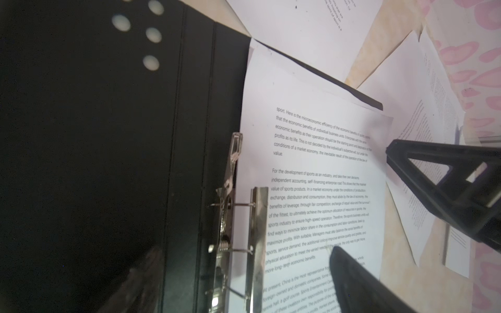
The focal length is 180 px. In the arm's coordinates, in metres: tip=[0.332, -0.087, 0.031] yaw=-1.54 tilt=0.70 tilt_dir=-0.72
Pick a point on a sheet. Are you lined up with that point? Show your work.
Sheet: at (319, 30)
Spot straight below the gripper: (227, 243)
Error right in the picture ~ 0.098 m
Error up in the picture ~ 0.164 m
Picture right, in the arm's axes = (cos(yaw), sin(yaw)) = (cos(-1.54), sin(-1.54)) = (0.031, -1.000)
Picture up, in the arm's axes = (-sin(yaw), cos(yaw)) = (1.000, 0.031)
Move = error right * picture right + error up * picture up = 0.098 * (0.031, -1.000) + 0.164 * (1.000, 0.031) = (0.167, -0.093) m
Goal = tip + move = (0.332, -0.087) + (0.167, -0.093) = (0.499, -0.180) m
Length of the move = sqrt(0.167**2 + (-0.093)**2) = 0.191 m
Lined up (within 0.02 m)? 0.191 >= 0.02, so no
